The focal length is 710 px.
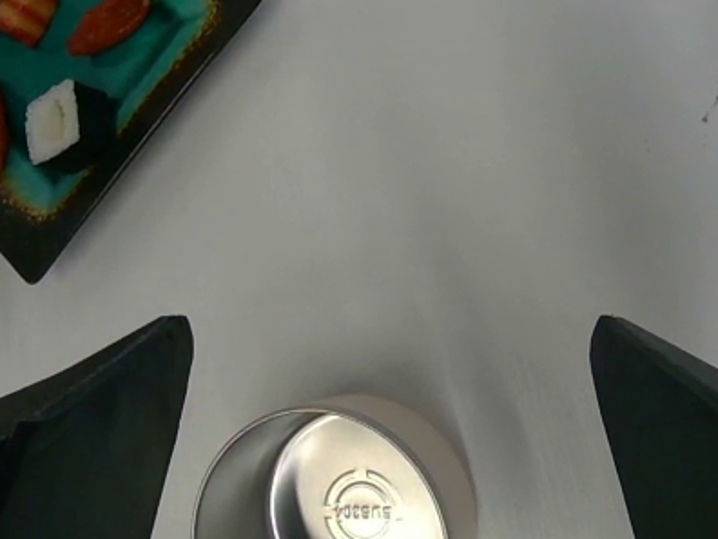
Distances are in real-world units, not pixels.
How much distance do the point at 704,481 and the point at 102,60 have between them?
398 mm

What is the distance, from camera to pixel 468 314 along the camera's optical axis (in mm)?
342

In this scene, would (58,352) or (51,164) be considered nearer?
(51,164)

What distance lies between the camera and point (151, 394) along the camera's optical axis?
12.9 cm

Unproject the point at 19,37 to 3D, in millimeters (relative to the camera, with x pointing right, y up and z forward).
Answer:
(-199, 136, 420)

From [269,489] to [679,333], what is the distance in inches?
8.22

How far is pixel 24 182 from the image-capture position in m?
0.42

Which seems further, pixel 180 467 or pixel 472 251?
pixel 180 467

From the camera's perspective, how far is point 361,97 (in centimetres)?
36.6

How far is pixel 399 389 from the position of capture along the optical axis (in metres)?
0.35

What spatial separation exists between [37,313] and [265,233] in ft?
0.51

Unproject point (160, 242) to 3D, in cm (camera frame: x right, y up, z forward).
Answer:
(-11.0, 1.5, 40.3)

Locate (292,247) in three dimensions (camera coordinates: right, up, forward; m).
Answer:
(-0.034, 0.012, 0.375)

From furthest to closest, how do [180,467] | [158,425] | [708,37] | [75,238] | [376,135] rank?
[75,238]
[180,467]
[376,135]
[708,37]
[158,425]

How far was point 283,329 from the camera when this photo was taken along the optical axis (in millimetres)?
374

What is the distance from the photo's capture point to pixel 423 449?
1.004 feet

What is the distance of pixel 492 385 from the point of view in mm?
337

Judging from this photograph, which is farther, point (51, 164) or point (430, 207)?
point (51, 164)

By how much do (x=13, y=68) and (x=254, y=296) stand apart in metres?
0.21

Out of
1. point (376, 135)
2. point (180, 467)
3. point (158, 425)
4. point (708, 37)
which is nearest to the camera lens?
point (158, 425)

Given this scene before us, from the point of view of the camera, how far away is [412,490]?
0.34m

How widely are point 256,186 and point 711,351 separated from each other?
0.782 ft

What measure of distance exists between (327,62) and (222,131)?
0.07 m
